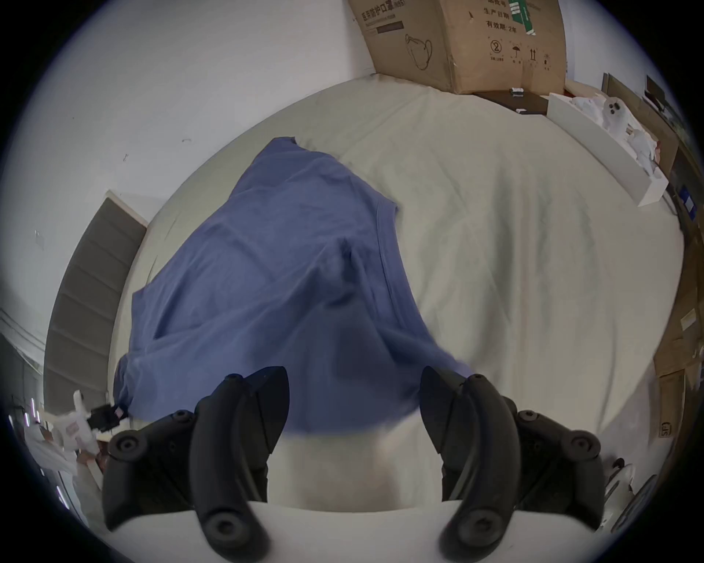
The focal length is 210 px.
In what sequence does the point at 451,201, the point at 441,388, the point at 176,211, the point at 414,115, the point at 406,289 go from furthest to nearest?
the point at 176,211 → the point at 414,115 → the point at 451,201 → the point at 406,289 → the point at 441,388

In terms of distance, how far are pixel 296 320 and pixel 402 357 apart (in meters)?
0.11

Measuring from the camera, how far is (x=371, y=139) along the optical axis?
0.29 metres

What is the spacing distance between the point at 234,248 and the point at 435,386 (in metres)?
0.30

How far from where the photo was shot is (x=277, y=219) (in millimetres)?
259

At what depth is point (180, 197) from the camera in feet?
2.02

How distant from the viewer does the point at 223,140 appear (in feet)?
2.33

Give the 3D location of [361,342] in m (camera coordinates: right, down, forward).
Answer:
(0.008, 0.051, 0.171)

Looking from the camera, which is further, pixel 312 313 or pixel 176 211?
pixel 176 211

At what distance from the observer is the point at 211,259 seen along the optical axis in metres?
0.29

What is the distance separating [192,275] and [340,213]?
276 millimetres

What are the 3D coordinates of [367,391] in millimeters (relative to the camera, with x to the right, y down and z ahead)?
(13, 88, 153)

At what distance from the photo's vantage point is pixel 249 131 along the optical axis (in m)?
0.67

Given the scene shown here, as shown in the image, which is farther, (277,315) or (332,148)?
(332,148)

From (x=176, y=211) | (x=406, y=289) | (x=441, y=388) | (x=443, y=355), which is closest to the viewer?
(x=441, y=388)

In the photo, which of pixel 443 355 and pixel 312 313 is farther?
pixel 312 313

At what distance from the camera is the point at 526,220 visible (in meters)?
0.15

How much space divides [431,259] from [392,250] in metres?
0.04

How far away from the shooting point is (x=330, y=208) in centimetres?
23.4

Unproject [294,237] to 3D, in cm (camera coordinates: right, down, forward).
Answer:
(-7.0, -5.5, 24.8)

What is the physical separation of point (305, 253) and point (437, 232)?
0.14 m

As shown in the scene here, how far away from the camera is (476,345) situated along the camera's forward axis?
12.9 cm

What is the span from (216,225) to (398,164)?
31.7 cm
